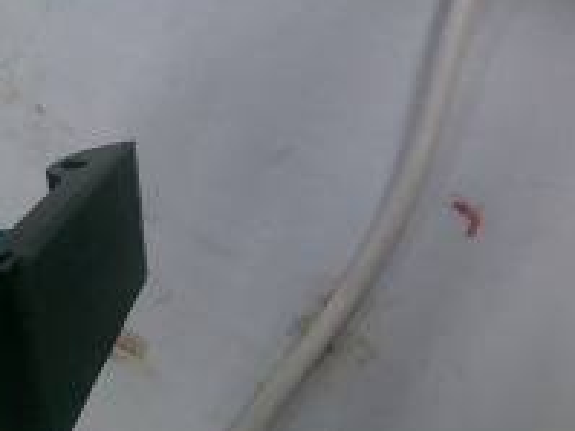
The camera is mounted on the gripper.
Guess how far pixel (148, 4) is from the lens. 20.1 cm
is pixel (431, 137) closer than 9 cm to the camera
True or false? false
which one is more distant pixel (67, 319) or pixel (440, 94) pixel (440, 94)
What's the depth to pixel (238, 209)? 19.4 cm
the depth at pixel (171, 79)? 19.9 cm
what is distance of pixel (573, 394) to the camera 17.7 cm
